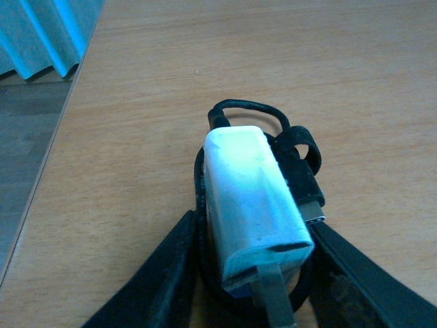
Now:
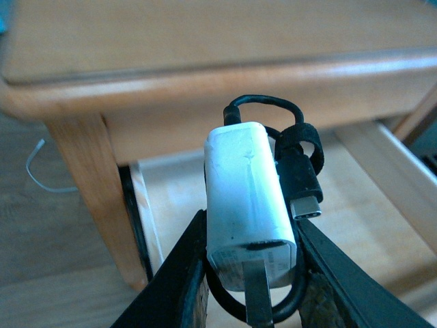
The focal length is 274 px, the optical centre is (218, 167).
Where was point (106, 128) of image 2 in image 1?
out of view
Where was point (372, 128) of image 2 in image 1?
out of view
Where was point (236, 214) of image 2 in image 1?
moved
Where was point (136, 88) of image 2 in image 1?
out of view
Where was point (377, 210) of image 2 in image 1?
out of view
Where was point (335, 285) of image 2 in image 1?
on the gripper
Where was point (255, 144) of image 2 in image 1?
moved
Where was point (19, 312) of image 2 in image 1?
out of view
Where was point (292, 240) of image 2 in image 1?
on the gripper
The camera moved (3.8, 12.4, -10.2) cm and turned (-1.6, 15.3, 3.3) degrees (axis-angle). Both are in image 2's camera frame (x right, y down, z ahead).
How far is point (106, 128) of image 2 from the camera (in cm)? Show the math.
In image 1: out of view, so can't triangulate
Depth by eye ≈ 19.0 cm
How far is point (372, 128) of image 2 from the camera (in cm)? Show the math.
In image 1: out of view, so can't triangulate
Depth by eye ≈ 39.4 cm
